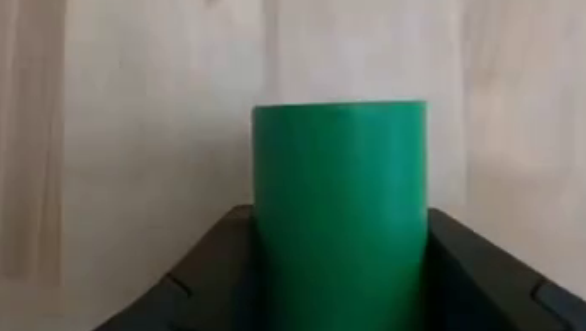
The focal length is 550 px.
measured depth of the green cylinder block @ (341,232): 0.085 m.
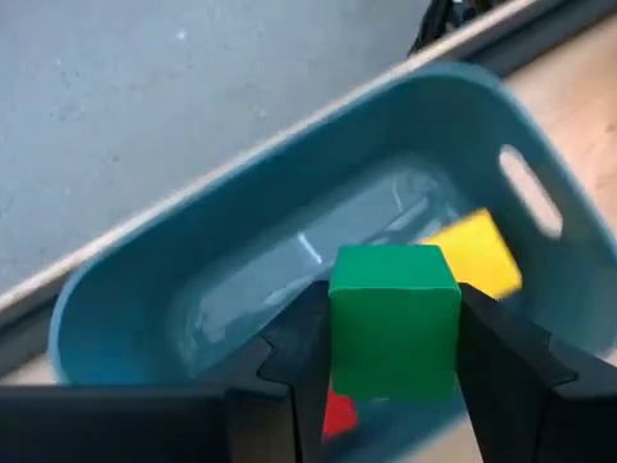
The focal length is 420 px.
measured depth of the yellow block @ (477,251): 0.140 m.
